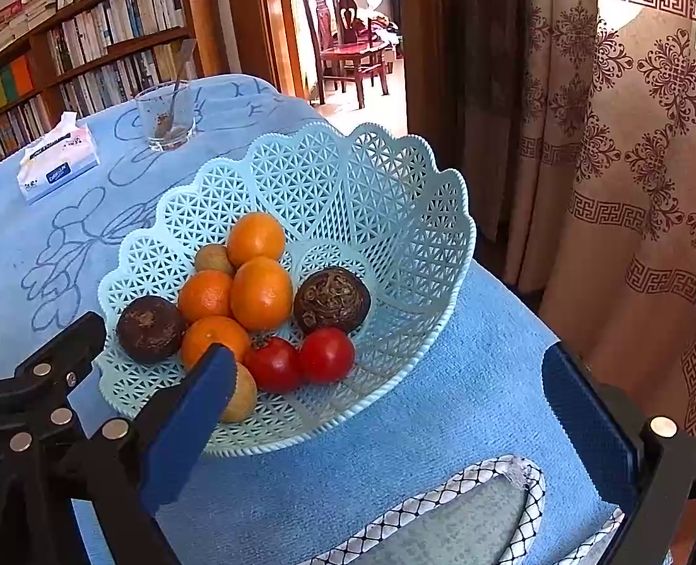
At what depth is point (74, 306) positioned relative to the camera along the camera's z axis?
0.836 ft

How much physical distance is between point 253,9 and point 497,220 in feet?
3.81

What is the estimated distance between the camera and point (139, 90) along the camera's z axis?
3.998 feet

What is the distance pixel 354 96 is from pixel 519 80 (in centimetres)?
213.9

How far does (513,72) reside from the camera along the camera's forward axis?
0.83m

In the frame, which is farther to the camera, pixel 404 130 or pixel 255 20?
pixel 404 130

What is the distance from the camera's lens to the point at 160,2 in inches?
38.57

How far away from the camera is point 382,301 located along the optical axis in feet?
0.68

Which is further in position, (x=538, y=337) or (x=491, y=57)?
(x=491, y=57)

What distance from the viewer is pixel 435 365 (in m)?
0.18

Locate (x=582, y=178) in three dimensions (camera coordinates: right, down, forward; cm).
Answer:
(40.1, -17.2, 56.1)

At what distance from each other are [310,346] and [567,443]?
0.418ft

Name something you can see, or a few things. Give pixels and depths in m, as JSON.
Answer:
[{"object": "pale blue lattice fruit basket", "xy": [390, 204], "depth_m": 0.226}]

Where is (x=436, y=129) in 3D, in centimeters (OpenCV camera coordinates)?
(20.2, -35.2, 83.0)

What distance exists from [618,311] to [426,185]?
51.6cm

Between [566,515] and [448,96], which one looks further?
[448,96]

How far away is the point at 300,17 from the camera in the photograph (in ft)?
7.22

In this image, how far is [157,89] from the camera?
417 millimetres
